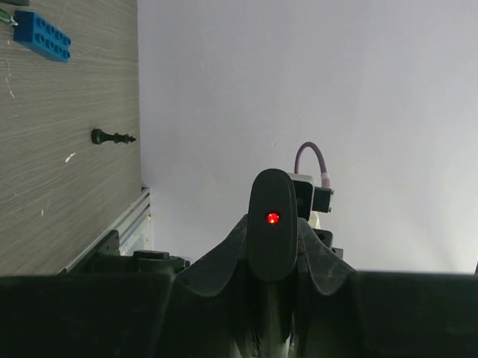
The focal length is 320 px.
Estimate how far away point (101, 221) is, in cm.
55.8
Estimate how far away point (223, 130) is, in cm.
75.9
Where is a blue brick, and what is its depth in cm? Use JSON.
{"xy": [39, 36], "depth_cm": 33.6}
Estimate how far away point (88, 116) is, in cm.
49.0
